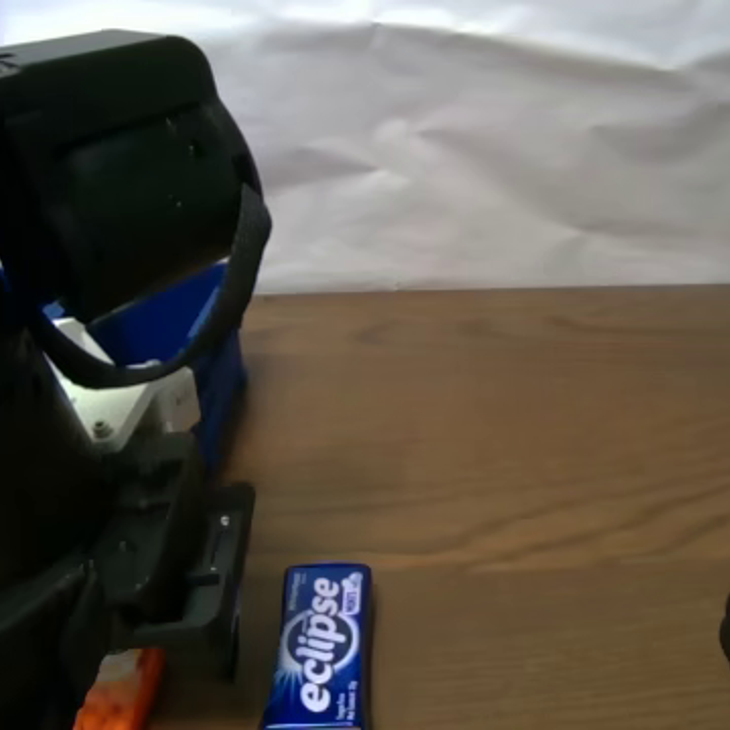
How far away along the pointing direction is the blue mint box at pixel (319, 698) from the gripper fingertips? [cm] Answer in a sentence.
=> Moving straight along its axis, the tool tip reaches the level of the blue mint box at pixel (319, 698) after 8.2 cm.
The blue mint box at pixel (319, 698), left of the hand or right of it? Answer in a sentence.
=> To bring the tool in line with the blue mint box at pixel (319, 698), nudge it left.
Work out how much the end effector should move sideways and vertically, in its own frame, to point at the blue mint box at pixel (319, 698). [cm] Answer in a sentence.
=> Aligning the claw with the blue mint box at pixel (319, 698) in gripper coordinates takes 3.9 cm left and 14.6 cm down.
